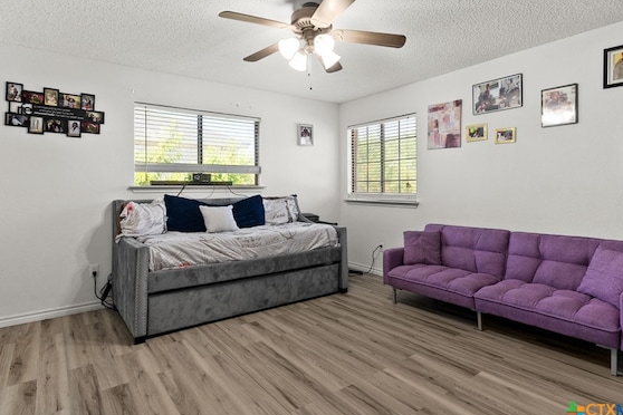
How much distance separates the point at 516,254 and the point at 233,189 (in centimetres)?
312

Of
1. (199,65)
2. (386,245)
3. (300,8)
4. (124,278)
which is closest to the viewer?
(300,8)

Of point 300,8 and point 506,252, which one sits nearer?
point 300,8

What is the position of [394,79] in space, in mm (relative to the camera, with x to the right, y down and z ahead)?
(999, -1541, 4279)

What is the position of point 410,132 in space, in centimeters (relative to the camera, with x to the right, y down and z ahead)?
(125, -96, 455)

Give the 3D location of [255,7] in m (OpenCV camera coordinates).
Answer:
(-0.40, -1.42, 2.48)

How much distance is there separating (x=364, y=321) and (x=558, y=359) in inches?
55.9

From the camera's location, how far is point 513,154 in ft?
11.5

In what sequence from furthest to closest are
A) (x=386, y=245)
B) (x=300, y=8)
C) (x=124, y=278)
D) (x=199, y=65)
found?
(x=386, y=245) → (x=199, y=65) → (x=124, y=278) → (x=300, y=8)

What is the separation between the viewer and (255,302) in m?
3.44

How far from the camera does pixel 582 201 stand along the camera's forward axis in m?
3.07

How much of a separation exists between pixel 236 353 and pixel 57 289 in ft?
6.63

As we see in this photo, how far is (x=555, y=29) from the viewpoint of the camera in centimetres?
292

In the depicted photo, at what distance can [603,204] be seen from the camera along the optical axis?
2.96 metres

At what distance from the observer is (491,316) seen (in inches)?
133

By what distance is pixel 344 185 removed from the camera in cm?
548

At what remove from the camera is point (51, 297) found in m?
3.34

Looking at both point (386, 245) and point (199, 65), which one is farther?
point (386, 245)

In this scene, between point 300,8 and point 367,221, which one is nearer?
point 300,8

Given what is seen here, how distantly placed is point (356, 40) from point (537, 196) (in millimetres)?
2256

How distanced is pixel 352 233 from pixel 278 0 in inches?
140

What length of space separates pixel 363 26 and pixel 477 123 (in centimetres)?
176

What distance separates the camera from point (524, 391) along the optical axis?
2153mm
